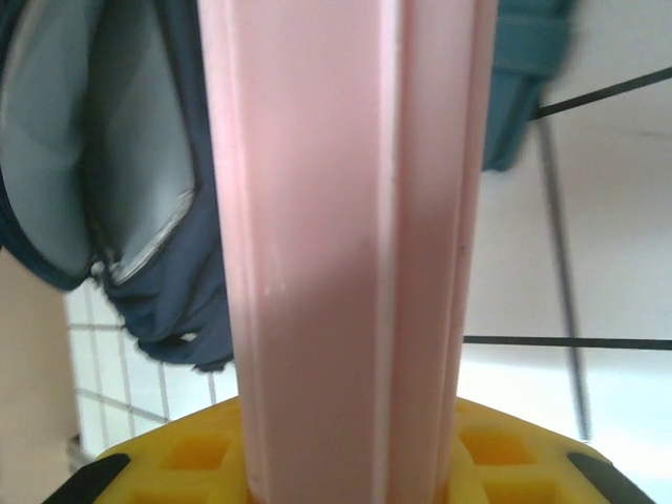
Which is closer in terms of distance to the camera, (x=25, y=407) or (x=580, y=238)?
(x=580, y=238)

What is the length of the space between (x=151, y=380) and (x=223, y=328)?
240mm

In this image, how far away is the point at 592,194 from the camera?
0.168 meters

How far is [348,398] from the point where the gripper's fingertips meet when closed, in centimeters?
4.5

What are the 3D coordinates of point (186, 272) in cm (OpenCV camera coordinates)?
(-9.2, 1.0, 25.6)

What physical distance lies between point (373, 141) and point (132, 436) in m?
0.577

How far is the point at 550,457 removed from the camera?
6.1cm

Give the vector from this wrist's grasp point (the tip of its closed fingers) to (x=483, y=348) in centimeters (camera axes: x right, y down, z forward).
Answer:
(7.1, 1.1, 11.0)

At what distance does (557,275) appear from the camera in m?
0.179

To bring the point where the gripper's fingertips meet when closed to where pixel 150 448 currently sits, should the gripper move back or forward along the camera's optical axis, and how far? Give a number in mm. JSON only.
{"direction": "back", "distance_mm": 28}

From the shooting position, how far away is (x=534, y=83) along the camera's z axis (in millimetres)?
172

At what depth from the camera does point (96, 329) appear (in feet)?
1.858

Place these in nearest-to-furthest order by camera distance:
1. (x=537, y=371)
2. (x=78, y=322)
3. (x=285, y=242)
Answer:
(x=285, y=242) < (x=537, y=371) < (x=78, y=322)

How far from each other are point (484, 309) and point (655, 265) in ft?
0.232

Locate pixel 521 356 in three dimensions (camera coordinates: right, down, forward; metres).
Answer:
(0.086, 0.046, 0.191)

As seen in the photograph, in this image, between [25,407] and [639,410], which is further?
[25,407]

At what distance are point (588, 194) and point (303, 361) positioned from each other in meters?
0.164

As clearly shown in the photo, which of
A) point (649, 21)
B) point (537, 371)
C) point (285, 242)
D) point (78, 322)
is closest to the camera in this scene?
point (285, 242)

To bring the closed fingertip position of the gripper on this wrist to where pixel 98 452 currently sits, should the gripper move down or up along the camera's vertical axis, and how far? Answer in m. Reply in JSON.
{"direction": "down", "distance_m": 0.251}

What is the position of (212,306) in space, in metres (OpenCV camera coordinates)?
(-0.080, 0.032, 0.269)

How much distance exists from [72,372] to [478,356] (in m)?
0.676

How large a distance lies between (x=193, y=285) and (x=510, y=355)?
18.8 centimetres

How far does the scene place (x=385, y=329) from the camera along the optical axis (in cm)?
5.0

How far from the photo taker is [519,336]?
0.629 feet

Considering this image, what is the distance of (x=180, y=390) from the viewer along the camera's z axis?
416mm

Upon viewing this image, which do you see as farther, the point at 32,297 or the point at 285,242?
the point at 32,297

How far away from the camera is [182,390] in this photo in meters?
0.412
